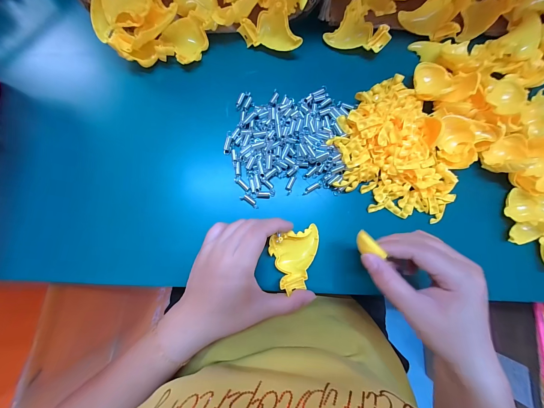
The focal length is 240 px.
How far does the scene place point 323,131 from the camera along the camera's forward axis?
291 mm

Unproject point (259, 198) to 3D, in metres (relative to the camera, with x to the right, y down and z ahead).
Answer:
(-0.015, -0.006, 0.299)

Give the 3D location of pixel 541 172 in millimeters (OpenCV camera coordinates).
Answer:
(339, -40, 306)

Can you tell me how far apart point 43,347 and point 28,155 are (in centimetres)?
25.3

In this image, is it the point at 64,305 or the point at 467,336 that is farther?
the point at 64,305

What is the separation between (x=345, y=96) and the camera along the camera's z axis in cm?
34.5

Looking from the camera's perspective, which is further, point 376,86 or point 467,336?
point 376,86

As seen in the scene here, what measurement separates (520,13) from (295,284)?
0.454m

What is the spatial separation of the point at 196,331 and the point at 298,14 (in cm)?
38.7

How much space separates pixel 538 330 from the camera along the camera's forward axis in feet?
1.889

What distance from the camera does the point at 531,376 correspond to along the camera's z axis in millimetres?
581

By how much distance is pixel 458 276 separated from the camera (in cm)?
19.5

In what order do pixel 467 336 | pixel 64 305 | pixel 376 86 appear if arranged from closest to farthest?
pixel 467 336 → pixel 376 86 → pixel 64 305

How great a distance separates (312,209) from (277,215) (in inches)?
1.76

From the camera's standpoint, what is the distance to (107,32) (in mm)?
277

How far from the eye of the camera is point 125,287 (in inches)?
17.01

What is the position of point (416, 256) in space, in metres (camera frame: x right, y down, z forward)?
(0.125, 0.045, 0.210)

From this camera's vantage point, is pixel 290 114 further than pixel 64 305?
No

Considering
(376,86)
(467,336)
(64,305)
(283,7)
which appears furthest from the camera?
(64,305)

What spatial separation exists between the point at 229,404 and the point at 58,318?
1.015 ft

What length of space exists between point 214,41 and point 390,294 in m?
0.355

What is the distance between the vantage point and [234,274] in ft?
0.746

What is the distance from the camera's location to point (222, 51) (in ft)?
1.043
